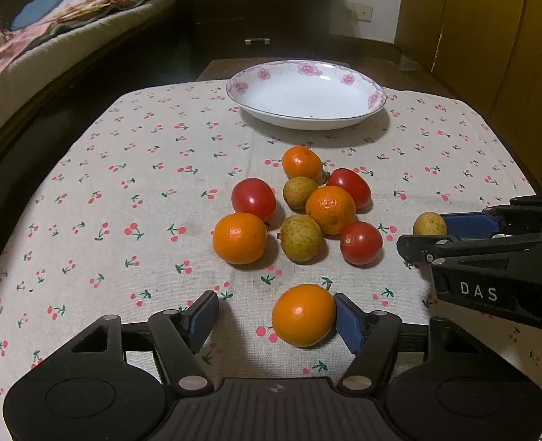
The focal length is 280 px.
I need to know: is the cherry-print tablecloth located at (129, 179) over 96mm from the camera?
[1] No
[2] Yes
2
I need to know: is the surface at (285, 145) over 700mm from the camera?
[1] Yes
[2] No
2
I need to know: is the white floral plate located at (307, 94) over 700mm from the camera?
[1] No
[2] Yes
1
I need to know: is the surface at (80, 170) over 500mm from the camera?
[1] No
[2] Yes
1
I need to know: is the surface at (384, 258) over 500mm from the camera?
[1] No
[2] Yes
1
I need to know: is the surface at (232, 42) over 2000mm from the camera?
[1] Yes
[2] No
2
